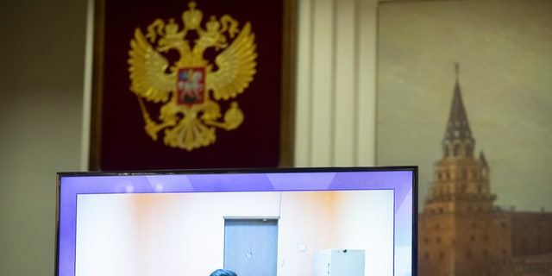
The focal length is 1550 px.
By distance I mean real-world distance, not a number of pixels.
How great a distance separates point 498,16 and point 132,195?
165 centimetres

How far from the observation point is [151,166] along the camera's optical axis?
6.67 meters

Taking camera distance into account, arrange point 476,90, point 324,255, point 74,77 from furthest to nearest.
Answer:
point 74,77 → point 476,90 → point 324,255

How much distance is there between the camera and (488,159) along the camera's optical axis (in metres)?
5.96

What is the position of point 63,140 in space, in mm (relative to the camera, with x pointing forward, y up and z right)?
(7199, -10, -987)

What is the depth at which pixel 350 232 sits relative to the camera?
5.05m

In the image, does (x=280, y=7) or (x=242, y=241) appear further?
(x=280, y=7)

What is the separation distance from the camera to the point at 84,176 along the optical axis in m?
5.53

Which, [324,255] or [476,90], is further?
[476,90]

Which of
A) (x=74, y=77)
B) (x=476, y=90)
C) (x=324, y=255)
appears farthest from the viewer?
(x=74, y=77)

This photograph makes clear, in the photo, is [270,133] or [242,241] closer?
[242,241]

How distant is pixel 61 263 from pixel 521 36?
197cm

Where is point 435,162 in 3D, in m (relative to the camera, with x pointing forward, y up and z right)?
(6.07, -0.10, 0.62)

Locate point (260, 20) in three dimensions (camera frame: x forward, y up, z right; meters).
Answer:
(6.60, 0.50, -0.07)

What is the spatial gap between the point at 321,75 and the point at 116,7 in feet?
3.61

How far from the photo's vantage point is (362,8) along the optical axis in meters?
6.37

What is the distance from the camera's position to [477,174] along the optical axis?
5.96m

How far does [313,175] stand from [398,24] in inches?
50.0

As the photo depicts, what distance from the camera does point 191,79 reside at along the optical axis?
671cm

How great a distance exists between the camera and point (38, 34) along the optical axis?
7.35 meters

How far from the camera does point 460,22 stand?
6145 millimetres

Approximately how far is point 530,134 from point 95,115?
200 cm

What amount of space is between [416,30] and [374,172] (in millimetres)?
1275
